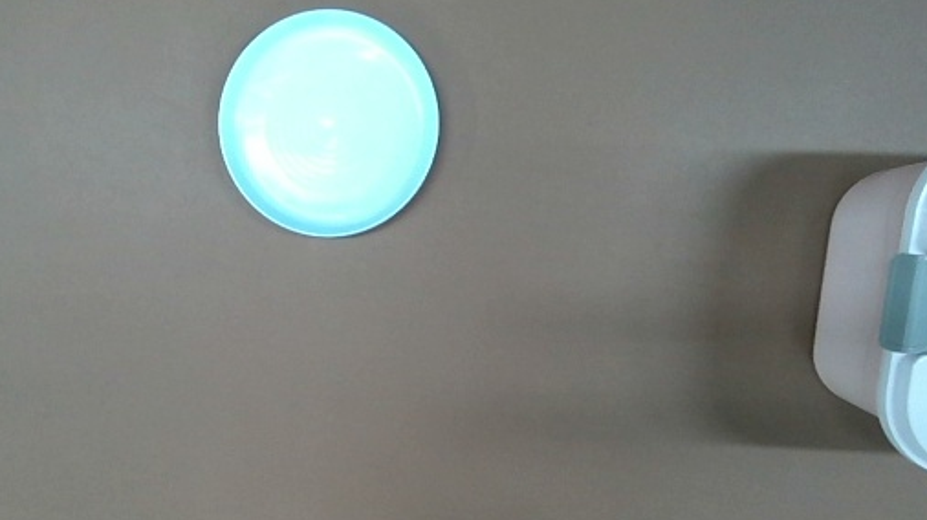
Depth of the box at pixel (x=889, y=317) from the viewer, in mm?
About 472 millimetres.
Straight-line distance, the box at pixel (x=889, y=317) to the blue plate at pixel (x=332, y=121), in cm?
44 centimetres
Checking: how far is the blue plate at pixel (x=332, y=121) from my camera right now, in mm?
Maybe 604 millimetres.
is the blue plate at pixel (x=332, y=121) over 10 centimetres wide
yes
